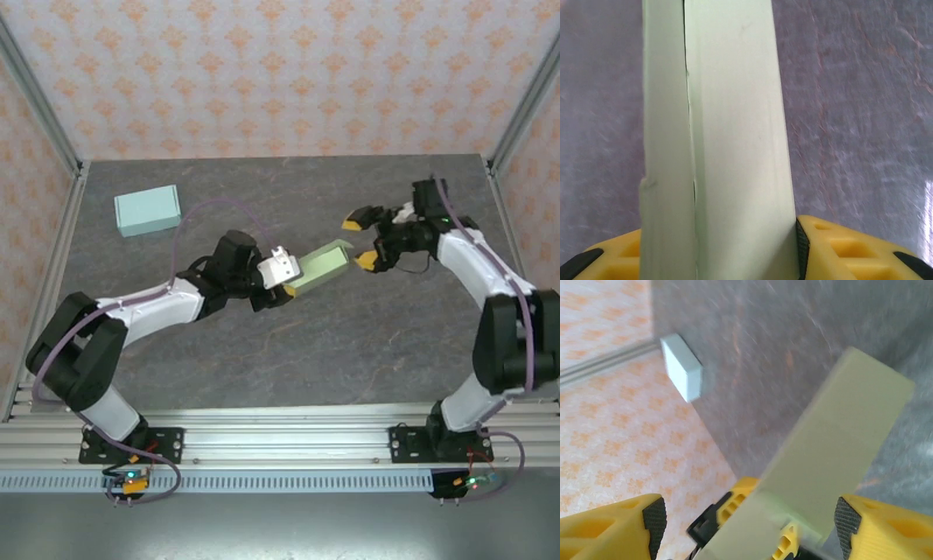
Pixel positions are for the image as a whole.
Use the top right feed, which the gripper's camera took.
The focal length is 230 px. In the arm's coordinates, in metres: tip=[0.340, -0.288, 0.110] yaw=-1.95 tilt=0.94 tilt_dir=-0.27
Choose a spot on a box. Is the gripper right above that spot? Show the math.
Box: pixel (717, 135)
Going straight down, the gripper lands at: (746, 225)
Gap right in the image ≈ -0.005 m
Gap up in the image ≈ 0.026 m
Image right, in the arm's axes = (cos(yaw), sin(yaw)) = (cos(-1.95), sin(-1.95)) = (-0.370, -0.929)
Image up, in the arm's axes = (-sin(yaw), cos(yaw)) = (0.929, -0.370)
Move = gap right × image right + gap up × image up = -0.005 × (-0.370, -0.929) + 0.026 × (0.929, -0.370) = (0.026, -0.005) m
New position = tip + move = (0.340, -0.288) + (0.026, -0.005) = (0.366, -0.293) m
Distance to move = √(0.026² + (-0.005)²) = 0.026 m
Lined up (within 0.02 m)? 0.026 ≥ 0.02, so no
